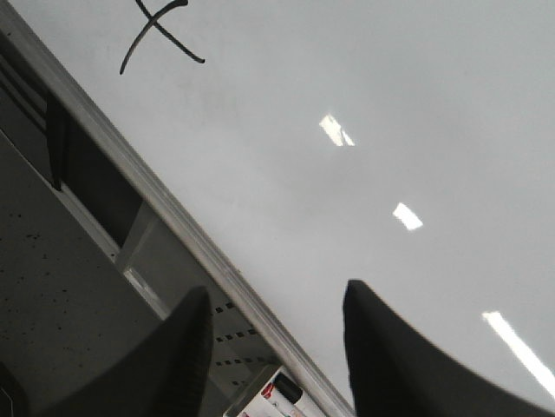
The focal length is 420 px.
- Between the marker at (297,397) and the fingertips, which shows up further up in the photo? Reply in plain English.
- The fingertips are further up in the photo.
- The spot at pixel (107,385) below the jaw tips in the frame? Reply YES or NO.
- YES.
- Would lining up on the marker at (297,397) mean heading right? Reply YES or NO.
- YES
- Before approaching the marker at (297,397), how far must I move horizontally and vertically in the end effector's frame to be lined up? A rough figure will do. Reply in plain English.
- The sideways and vertical offset from the gripper's axis to the marker at (297,397) is 2 centimetres right and 29 centimetres down.
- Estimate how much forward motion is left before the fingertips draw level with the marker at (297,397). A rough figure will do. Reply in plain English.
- Only counting the approach direction, the marker at (297,397) is forward of the fingertip plane by 26 centimetres.
